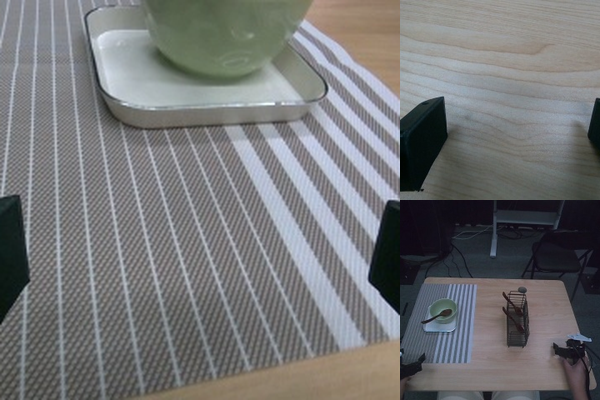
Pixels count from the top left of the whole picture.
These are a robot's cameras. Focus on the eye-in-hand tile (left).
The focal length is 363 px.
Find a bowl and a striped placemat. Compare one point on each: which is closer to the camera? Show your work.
Bowl: pixel (224, 37), depth ≈ 22.0 cm
Striped placemat: pixel (162, 250), depth ≈ 16.0 cm
Comparison: 16.0 < 22.0
Closer to the camera: striped placemat
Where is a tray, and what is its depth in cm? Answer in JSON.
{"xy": [203, 94], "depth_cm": 24.6}
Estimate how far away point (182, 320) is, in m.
0.14
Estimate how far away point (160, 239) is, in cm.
16.4
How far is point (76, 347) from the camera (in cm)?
12.9
